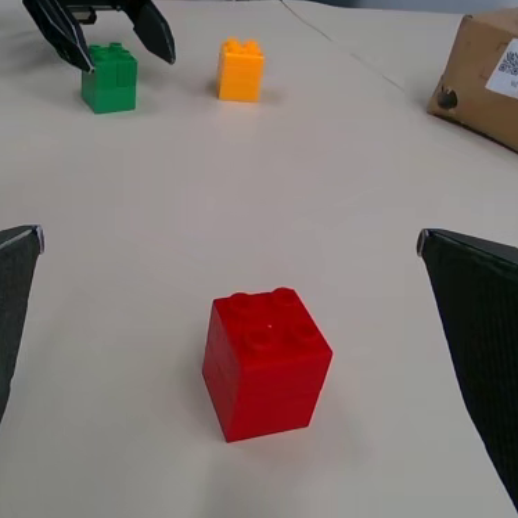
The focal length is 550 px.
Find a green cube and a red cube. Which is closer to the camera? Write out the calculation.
Green cube: at (108, 78), depth ≈ 36.2 cm
Red cube: at (268, 364), depth ≈ 15.8 cm
Comparison: 15.8 < 36.2
Closer to the camera: red cube
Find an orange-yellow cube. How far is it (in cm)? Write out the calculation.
Pixel: (238, 68)
Opposite edges: (236, 102), (244, 40)
Size in pixels = √((244 - 236)² + (102 - 40)²) = 63 px
Real size ≈ 4.7 cm
Distance from the camera = focal length × real size / size in pixels = 550 × 4.7 / 63 = 41.0 cm
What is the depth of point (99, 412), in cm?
18.0
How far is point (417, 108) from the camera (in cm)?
45.0
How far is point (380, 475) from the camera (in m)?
0.17
